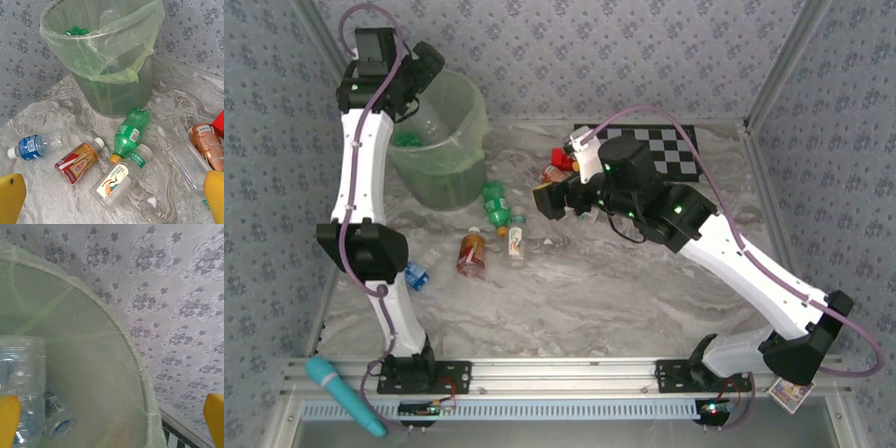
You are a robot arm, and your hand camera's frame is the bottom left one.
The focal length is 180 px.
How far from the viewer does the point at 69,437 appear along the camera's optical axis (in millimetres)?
270

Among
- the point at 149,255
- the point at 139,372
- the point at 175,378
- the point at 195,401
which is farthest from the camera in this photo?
the point at 195,401

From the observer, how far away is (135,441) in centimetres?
19.1

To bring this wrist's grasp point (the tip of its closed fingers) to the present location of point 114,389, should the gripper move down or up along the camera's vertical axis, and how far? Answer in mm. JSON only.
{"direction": "down", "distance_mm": 32}

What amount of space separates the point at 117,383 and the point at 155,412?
56 mm

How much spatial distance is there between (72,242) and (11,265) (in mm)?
173

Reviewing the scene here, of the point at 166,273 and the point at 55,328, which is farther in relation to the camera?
the point at 166,273

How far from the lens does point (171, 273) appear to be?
0.281 m

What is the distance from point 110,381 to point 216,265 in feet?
0.690

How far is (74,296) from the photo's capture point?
197 millimetres

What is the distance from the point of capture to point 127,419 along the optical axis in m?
0.209

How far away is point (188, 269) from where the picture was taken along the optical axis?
26.6 cm

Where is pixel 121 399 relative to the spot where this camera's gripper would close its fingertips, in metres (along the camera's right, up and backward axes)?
(0.011, -0.042, -0.128)

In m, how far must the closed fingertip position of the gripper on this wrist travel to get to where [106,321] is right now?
0.130

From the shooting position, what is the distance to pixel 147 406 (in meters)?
0.197

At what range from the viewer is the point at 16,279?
16.9 centimetres

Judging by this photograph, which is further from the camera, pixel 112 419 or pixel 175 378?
pixel 175 378

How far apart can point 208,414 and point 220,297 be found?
0.246 metres

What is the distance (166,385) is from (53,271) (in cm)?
48.5

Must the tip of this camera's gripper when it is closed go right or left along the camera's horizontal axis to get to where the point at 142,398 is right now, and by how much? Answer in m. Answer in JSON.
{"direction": "right", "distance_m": 0.034}

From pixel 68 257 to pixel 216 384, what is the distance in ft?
1.464

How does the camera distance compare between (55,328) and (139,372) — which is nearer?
(139,372)

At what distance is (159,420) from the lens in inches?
7.54

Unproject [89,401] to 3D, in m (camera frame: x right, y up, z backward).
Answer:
(-0.031, -0.092, -0.257)

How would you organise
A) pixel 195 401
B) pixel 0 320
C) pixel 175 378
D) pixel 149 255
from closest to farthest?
pixel 0 320 → pixel 149 255 → pixel 175 378 → pixel 195 401

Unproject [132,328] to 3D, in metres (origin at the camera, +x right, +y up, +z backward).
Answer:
(0.045, 0.016, -0.409)

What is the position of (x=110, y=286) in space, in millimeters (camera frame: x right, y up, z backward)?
(-3, 93, -339)
